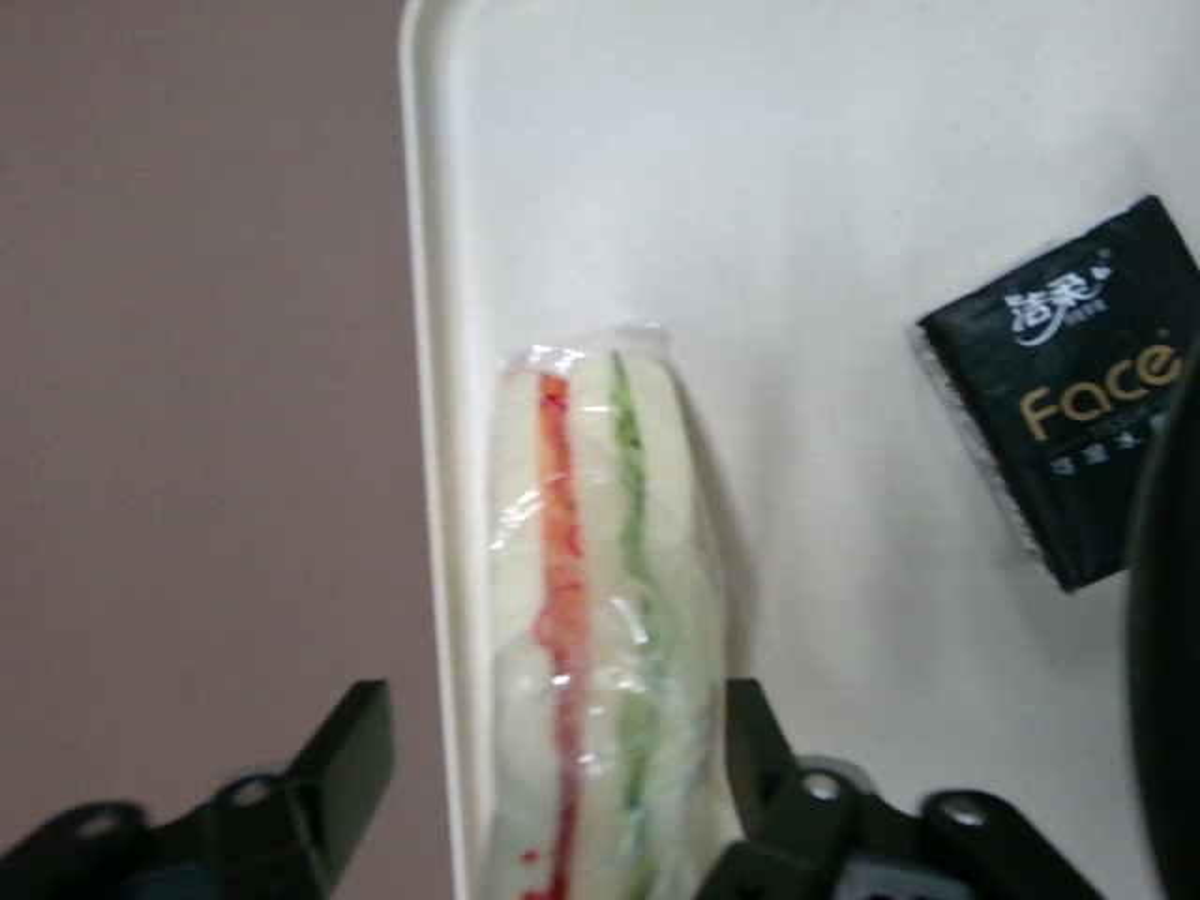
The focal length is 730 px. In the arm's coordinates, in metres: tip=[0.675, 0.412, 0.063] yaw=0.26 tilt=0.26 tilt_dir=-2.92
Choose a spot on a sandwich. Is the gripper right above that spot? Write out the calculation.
Sandwich: at (600, 640)
Where the gripper would land: (562, 699)
Offset right in the picture ≈ 0.007 m
Offset up in the picture ≈ 0.012 m
Picture right, in the arm's axes = (cos(yaw), sin(yaw)) = (cos(0.26), sin(0.26)) = (0.966, 0.257)
Picture up, in the arm's axes = (-sin(yaw), cos(yaw)) = (-0.257, 0.966)
Move = offset right * picture right + offset up * picture up = 0.007 * (0.966, 0.257) + 0.012 * (-0.257, 0.966) = (0.004, 0.013) m
Goal = tip + move = (0.675, 0.412) + (0.004, 0.013) = (0.679, 0.425) m
Length of the move = sqrt(0.004^2 + 0.013^2) = 0.014 m
Lined up (within 0.02 m)? 0.014 < 0.02, so yes
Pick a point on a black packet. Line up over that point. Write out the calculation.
Black packet: at (1073, 415)
Where the gripper would land: (562, 699)
Offset right in the picture ≈ 0.107 m
Offset up in the picture ≈ 0.059 m
Picture right, in the arm's axes = (cos(yaw), sin(yaw)) = (cos(0.26), sin(0.26)) = (0.966, 0.257)
Picture up, in the arm's axes = (-sin(yaw), cos(yaw)) = (-0.257, 0.966)
Move = offset right * picture right + offset up * picture up = 0.107 * (0.966, 0.257) + 0.059 * (-0.257, 0.966) = (0.088, 0.084) m
Goal = tip + move = (0.675, 0.412) + (0.088, 0.084) = (0.763, 0.496) m
Length of the move = sqrt(0.088^2 + 0.084^2) = 0.122 m
Already lined up (within 0.02 m)? 0.122 >= 0.02, so no
